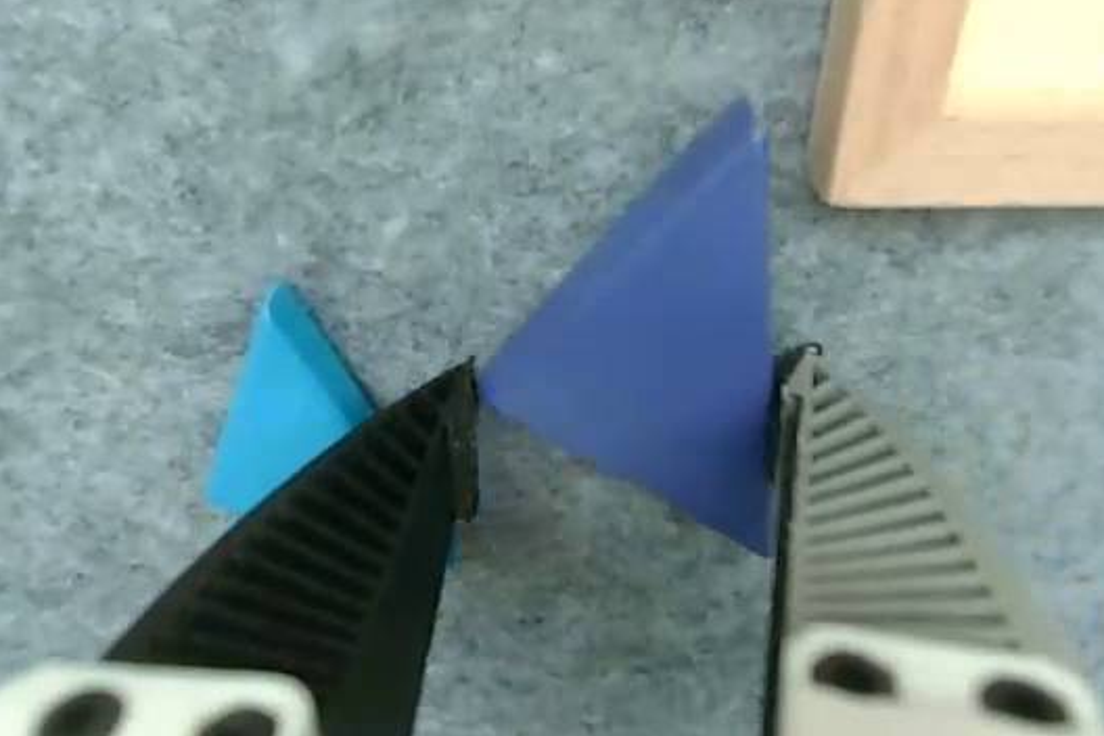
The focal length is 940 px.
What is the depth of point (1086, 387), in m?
0.121
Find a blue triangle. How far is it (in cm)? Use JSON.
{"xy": [642, 369], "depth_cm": 11.2}
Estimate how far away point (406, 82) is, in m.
0.099
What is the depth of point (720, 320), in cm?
10.8
